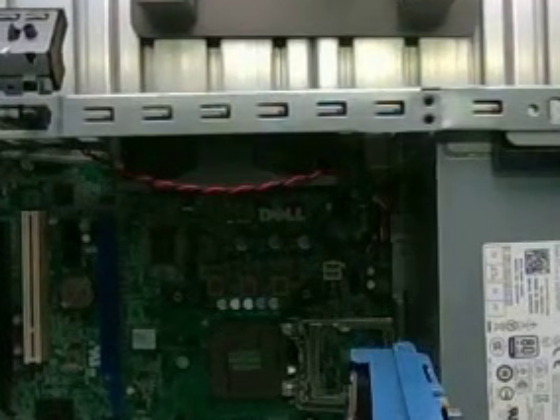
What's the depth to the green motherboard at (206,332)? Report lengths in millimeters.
456 millimeters from the camera.
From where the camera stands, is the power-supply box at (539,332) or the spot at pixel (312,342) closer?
Closer: the power-supply box at (539,332)
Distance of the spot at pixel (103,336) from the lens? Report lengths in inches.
About 18 inches.
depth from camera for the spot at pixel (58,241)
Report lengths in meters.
0.46 meters from the camera.
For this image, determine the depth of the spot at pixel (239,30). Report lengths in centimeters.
Estimated at 47 centimeters.
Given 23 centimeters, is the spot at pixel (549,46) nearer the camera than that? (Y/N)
N.
